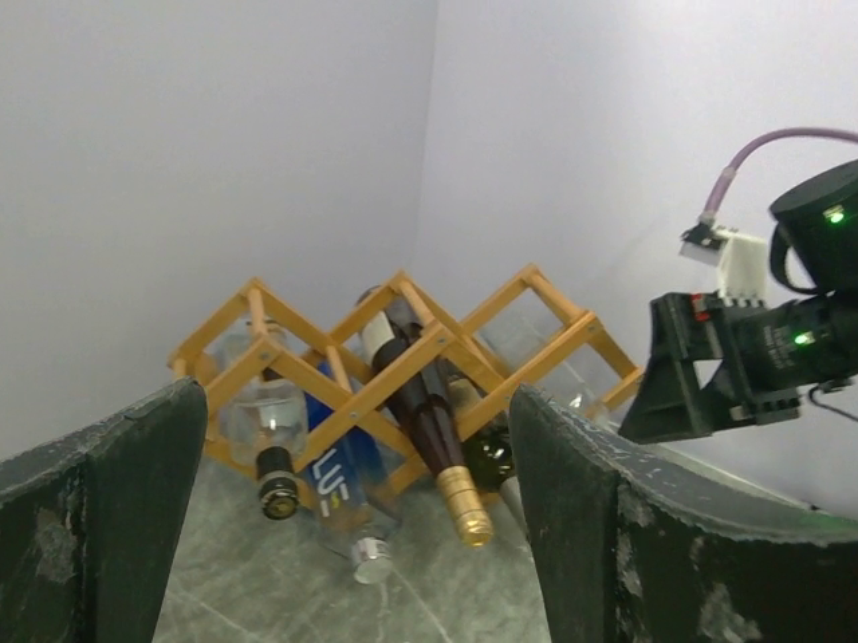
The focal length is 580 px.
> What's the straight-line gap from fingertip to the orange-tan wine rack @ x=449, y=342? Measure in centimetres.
about 37.4 centimetres
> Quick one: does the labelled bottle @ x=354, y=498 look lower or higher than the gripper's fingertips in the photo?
lower
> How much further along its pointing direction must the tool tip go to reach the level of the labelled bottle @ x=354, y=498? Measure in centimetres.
about 12.1 centimetres
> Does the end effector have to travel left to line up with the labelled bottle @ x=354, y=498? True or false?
true
